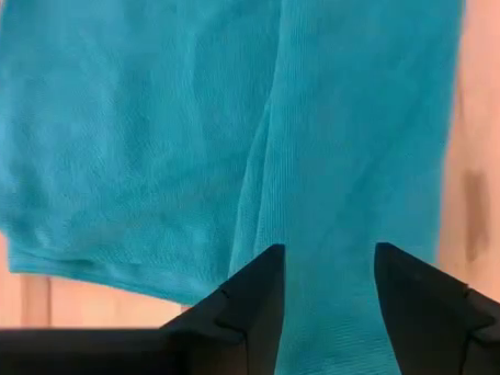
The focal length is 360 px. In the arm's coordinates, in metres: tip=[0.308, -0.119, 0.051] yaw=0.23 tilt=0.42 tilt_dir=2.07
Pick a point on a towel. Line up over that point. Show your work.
Towel: at (223, 131)
Where the gripper would land: (338, 252)
Error right in the picture ≈ -0.051 m
Error up in the picture ≈ 0.054 m
Picture right, in the arm's axes = (cos(yaw), sin(yaw)) = (cos(0.23), sin(0.23)) = (0.974, 0.228)
Picture up, in the arm's axes = (-sin(yaw), cos(yaw)) = (-0.228, 0.974)
Move = error right * picture right + error up * picture up = -0.051 * (0.974, 0.228) + 0.054 * (-0.228, 0.974) = (-0.062, 0.041) m
New position = tip + move = (0.308, -0.119) + (-0.062, 0.041) = (0.246, -0.078) m
Distance to move = sqrt((-0.062)^2 + 0.041^2) = 0.074 m
Lined up before moving (within 0.02 m)? 0.074 >= 0.02, so no
